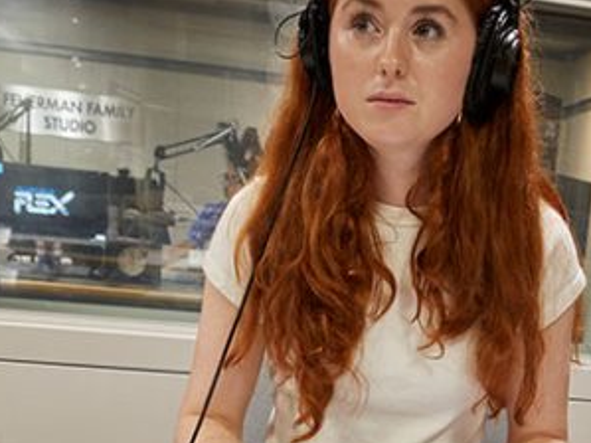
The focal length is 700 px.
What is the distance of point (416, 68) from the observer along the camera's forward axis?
0.82 metres

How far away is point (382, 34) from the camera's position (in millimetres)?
839

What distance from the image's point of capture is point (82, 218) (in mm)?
1898

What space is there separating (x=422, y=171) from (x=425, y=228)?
83 millimetres

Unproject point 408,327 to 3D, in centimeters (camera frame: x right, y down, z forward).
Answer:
(17, 15, 96)

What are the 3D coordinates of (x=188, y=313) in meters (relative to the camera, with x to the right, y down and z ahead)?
(-0.25, 0.25, 1.84)

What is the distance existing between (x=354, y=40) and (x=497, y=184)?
0.91ft

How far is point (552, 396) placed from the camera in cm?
97

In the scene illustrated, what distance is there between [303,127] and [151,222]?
1001 millimetres

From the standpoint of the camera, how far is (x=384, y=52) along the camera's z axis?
2.71 ft

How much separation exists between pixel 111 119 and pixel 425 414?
1218 millimetres

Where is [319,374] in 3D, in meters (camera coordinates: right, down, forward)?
(0.04, 0.21, 0.93)

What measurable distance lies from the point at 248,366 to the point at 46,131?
3.62ft

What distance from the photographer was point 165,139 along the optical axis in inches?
73.6

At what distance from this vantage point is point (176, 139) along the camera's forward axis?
1.87m

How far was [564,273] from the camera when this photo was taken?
3.24ft

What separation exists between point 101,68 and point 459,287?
123 centimetres

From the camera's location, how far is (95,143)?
1.88 meters
